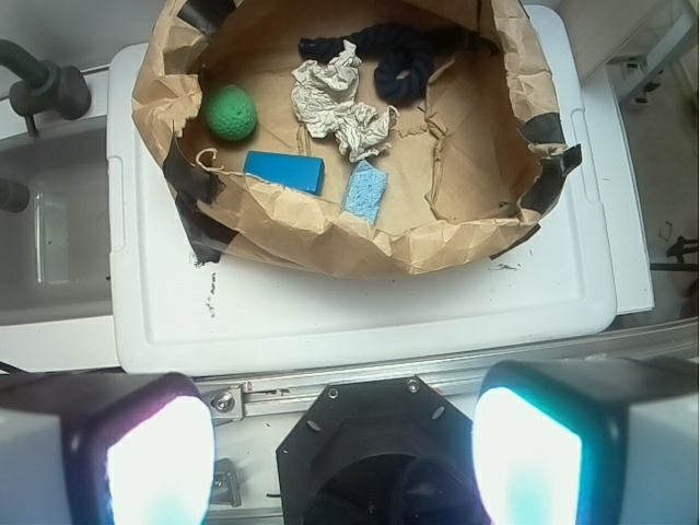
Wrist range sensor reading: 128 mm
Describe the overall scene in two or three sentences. A brown paper bag with its top open rests on a white plastic surface, holding several small items such as a green ball, crumpled paper, a dark rope and blue blocky objects. A grey sink with a dark tap is on the left. Two gripper fingers with brightly glowing tips reach in from the bottom corners.
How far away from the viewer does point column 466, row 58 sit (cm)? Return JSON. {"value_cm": 27.5}
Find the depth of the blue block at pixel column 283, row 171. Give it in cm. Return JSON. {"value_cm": 27.4}
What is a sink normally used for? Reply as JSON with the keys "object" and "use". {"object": "sink", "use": "washing things with water"}
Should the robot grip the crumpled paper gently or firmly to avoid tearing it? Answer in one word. Gently
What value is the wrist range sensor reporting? 128 mm
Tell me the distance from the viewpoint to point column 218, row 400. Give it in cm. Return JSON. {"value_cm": 29.2}
